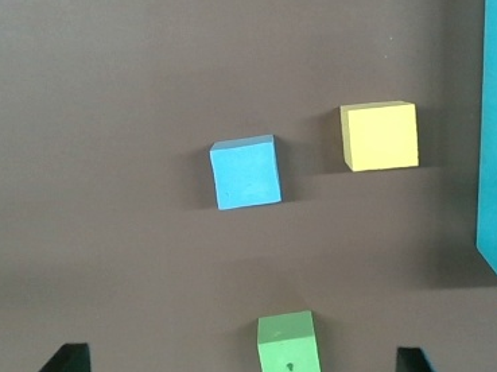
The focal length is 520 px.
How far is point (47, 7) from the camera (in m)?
0.53
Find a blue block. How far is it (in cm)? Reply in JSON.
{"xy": [244, 163], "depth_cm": 49.2}
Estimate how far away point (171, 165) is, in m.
0.56
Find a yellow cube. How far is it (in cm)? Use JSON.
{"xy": [379, 130], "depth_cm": 48.8}
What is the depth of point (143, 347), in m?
0.60
